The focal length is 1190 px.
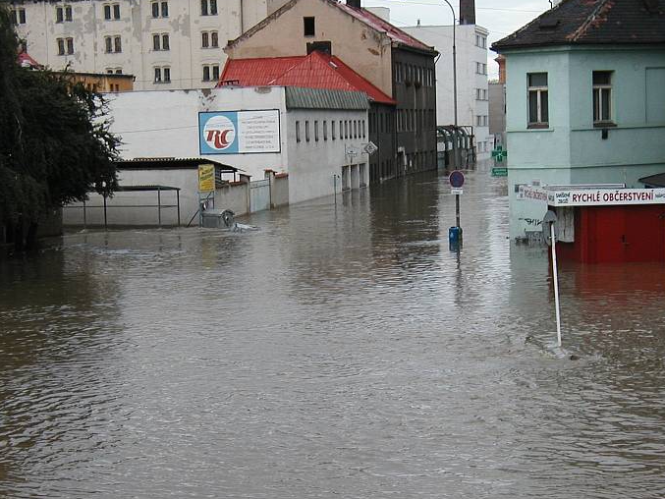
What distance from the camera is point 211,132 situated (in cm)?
5831

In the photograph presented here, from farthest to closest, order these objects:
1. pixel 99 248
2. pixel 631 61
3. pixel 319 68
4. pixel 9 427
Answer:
1. pixel 319 68
2. pixel 99 248
3. pixel 631 61
4. pixel 9 427

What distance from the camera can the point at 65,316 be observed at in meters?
24.7

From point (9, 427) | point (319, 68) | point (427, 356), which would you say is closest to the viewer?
point (9, 427)

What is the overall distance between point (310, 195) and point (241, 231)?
1848cm

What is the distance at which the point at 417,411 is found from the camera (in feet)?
50.7

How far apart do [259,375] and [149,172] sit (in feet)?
107

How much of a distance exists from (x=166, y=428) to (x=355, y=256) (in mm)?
19825

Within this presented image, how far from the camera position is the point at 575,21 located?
33240 mm

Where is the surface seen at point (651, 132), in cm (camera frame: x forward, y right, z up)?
(3380, 906, 333)

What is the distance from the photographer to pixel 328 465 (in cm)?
1302

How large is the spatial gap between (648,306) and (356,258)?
39.2 feet

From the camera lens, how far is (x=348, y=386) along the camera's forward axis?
17.0 m

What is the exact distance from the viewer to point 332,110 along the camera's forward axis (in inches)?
2647

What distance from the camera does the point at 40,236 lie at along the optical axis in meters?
44.8

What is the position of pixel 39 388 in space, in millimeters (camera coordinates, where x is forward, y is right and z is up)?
(17467, -4334, -2058)

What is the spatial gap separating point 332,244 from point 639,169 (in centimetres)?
1017

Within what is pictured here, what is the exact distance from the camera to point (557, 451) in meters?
13.3

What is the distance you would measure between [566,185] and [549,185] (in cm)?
49

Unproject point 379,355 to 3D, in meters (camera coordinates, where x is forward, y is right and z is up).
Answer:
(19.26, 0.77, -1.72)

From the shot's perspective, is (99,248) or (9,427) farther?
(99,248)

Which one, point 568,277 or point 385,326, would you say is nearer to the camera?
point 385,326

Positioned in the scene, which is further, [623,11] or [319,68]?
[319,68]
